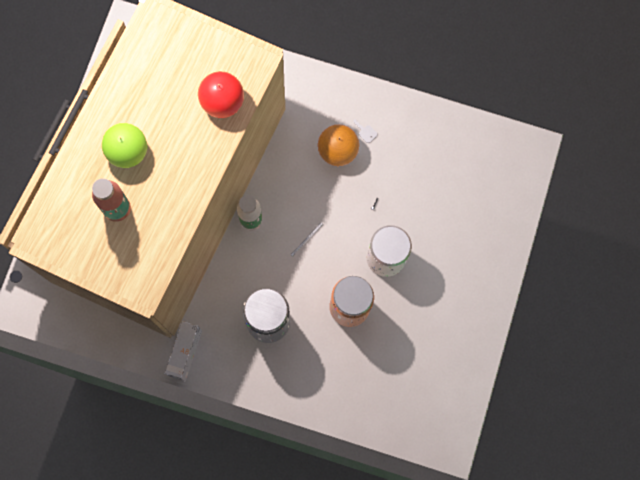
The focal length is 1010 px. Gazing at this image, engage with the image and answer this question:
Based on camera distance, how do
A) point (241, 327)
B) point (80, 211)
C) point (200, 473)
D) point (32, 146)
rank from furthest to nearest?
point (32, 146)
point (200, 473)
point (241, 327)
point (80, 211)

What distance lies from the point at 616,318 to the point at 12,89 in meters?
1.78

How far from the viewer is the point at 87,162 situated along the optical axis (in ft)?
5.31

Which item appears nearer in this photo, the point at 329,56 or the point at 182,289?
the point at 182,289

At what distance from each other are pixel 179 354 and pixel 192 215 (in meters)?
0.29

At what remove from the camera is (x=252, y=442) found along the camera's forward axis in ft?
8.64

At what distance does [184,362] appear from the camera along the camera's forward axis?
5.761ft

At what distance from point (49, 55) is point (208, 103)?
4.685 ft

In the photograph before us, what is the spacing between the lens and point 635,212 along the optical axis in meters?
2.79

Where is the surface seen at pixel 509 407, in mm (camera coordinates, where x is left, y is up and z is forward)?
(-502, -443, 2667)

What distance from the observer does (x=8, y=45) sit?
285.3 cm

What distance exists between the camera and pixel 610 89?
2863 millimetres

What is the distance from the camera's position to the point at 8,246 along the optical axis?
5.762 ft

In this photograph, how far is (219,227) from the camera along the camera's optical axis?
5.900ft

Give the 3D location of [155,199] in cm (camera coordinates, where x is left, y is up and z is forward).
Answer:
(26.3, 6.5, 160.9)

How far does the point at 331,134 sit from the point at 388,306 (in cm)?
33.3

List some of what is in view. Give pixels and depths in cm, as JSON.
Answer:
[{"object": "jar", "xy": [351, 301], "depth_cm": 171.6}, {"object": "bottle", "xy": [110, 200], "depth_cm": 150.5}]

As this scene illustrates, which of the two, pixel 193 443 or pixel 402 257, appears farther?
pixel 193 443
